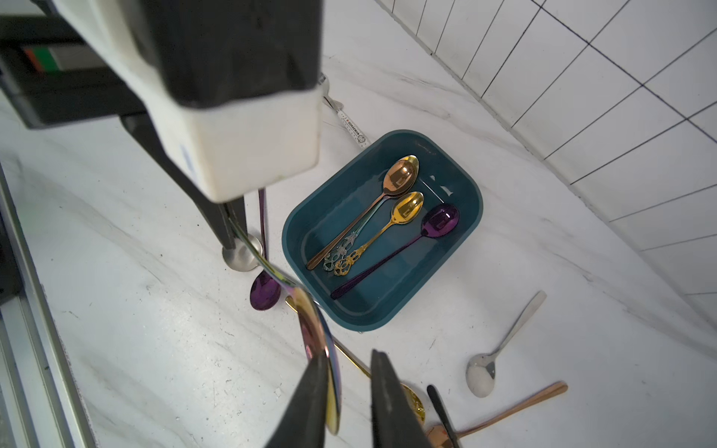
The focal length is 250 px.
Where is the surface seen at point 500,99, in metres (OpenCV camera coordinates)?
(0.273, -0.208, 0.448)

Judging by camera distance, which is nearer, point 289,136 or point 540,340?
point 289,136

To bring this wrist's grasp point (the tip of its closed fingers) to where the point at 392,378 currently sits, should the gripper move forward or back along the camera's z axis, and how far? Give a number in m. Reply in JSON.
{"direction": "back", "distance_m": 0.022}

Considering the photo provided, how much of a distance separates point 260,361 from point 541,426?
35.0cm

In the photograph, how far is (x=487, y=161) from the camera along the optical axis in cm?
41.7

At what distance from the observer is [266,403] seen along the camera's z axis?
0.299 meters

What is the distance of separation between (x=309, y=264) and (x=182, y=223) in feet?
0.636

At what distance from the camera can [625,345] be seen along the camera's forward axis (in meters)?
0.336

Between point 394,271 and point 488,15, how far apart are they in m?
0.403

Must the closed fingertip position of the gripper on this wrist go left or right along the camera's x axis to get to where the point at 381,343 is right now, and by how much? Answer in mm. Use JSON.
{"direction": "right", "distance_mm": 42}

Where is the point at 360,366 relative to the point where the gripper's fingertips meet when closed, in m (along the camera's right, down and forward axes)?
(0.015, 0.114, 0.217)

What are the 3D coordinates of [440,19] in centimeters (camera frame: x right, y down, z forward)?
(17.0, -35.0, 46.0)

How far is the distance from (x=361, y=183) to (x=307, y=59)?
32.7 centimetres

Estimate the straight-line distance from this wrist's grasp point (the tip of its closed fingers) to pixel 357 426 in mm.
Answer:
263

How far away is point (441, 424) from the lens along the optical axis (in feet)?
0.974

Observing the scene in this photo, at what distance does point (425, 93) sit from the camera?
1.500ft

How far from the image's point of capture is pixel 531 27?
364mm

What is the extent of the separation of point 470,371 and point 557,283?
7.15 inches

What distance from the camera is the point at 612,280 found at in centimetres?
36.3

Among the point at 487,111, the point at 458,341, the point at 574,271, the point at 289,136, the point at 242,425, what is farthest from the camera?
the point at 487,111

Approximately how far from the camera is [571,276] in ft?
1.190

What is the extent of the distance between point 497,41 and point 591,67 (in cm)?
13.5

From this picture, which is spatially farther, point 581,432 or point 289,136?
point 581,432

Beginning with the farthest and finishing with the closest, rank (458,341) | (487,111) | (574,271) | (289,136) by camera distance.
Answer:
(487,111), (574,271), (458,341), (289,136)

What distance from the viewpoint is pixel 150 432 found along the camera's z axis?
286mm

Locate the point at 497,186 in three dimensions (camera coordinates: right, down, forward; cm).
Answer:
(24.0, -5.6, 40.3)

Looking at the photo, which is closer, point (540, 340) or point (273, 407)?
point (273, 407)
